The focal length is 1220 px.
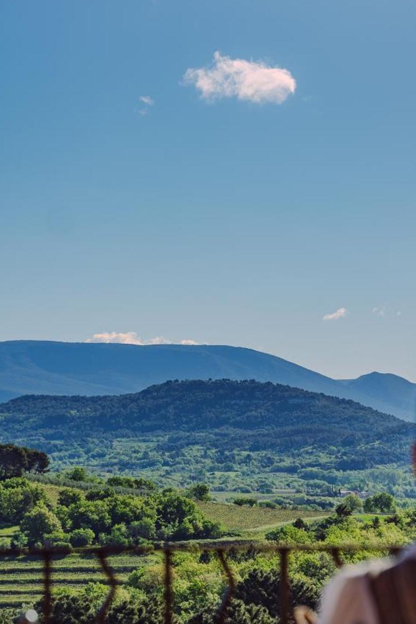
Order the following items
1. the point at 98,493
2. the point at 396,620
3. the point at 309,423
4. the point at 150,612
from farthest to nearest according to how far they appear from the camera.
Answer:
1. the point at 309,423
2. the point at 98,493
3. the point at 150,612
4. the point at 396,620

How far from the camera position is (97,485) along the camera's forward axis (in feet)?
183

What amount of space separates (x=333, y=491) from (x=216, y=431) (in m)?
11.8

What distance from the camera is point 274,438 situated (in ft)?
246

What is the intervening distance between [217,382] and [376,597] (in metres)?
78.4

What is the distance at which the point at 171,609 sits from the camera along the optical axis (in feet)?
9.61

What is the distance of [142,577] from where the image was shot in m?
45.7

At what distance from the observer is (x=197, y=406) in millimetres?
78113

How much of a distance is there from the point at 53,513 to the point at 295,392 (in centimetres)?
2880

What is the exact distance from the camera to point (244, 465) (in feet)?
244

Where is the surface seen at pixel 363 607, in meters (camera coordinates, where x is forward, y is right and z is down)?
(1.34, 0.17, 0.33)

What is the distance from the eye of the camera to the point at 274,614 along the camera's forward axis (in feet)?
128

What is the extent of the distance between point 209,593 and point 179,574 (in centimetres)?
318

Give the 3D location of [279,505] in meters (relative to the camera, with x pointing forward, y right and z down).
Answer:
(60.66, 3.58, 9.66)

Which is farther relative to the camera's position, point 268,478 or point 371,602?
point 268,478

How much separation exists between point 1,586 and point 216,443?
28525 millimetres

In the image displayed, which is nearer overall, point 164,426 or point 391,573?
point 391,573

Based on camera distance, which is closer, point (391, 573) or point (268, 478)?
point (391, 573)

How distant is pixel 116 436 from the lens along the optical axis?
76.1 m

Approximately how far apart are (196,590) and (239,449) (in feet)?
103

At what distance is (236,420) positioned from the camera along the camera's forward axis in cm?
7659

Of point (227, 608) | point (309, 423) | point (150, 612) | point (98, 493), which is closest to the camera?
point (227, 608)

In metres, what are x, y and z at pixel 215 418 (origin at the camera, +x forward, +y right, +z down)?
(76.83, 0.45, 6.71)
